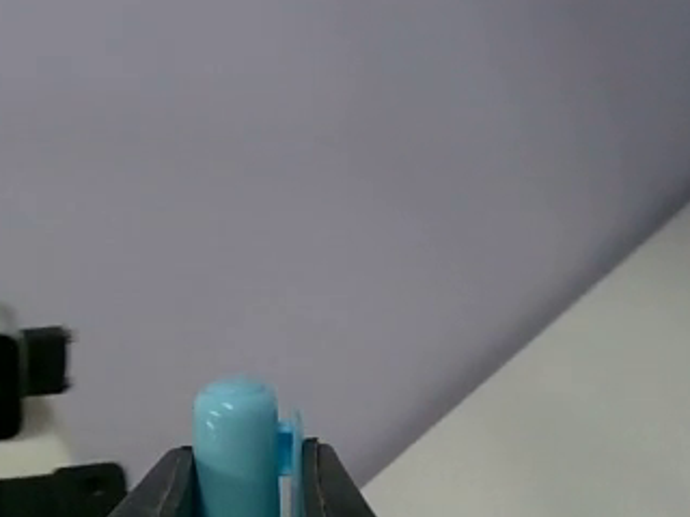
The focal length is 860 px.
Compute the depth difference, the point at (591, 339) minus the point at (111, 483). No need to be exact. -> 48 cm
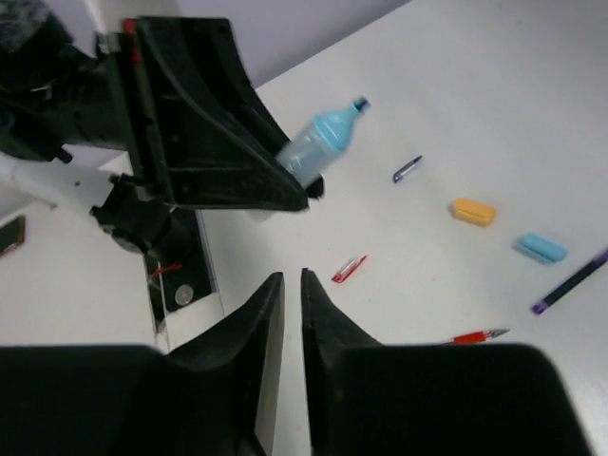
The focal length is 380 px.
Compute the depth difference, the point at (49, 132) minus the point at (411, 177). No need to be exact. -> -22 cm
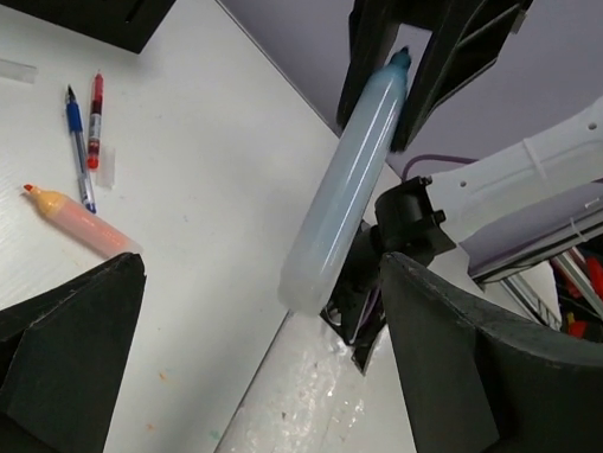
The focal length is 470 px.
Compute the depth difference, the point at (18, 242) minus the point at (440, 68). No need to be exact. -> 18 cm
